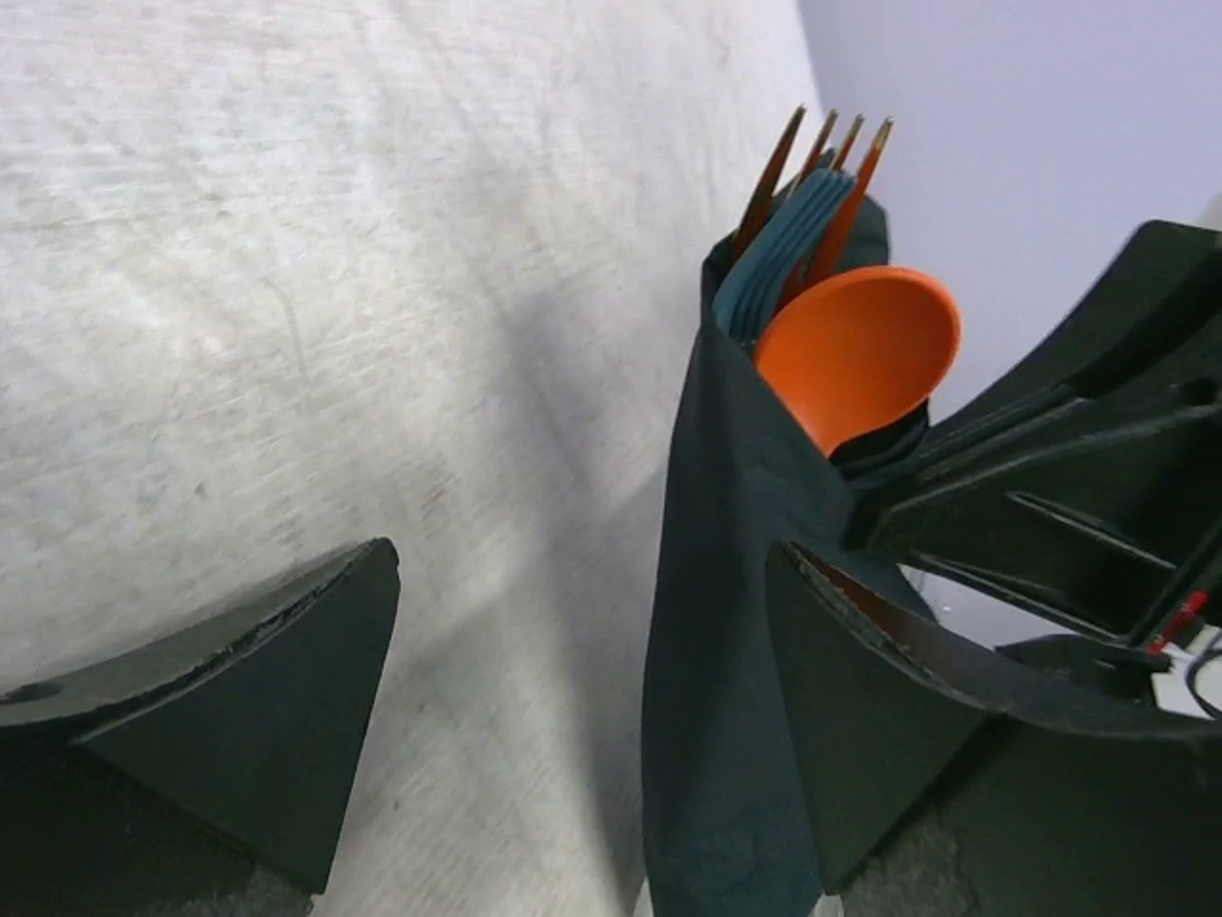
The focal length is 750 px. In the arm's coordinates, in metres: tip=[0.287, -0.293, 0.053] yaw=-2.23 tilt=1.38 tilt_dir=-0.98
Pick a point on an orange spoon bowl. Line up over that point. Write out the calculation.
Orange spoon bowl: at (863, 344)
Going straight down, the gripper lands at: (433, 570)
Error right in the picture ≈ 0.016 m
Error up in the picture ≈ 0.039 m
Picture right, in the arm's axes = (cos(yaw), sin(yaw)) = (cos(-2.23), sin(-2.23)) = (-0.612, -0.790)
Picture up, in the arm's axes = (-sin(yaw), cos(yaw)) = (0.790, -0.612)
Move = error right · picture right + error up · picture up = 0.016 · (-0.612, -0.790) + 0.039 · (0.790, -0.612) = (0.021, -0.037) m
New position = tip + move = (0.287, -0.293) + (0.021, -0.037) = (0.308, -0.330) m
Distance to move = √(0.021² + (-0.037)²) = 0.043 m
Lined up already (within 0.02 m)? 0.043 ≥ 0.02, so no
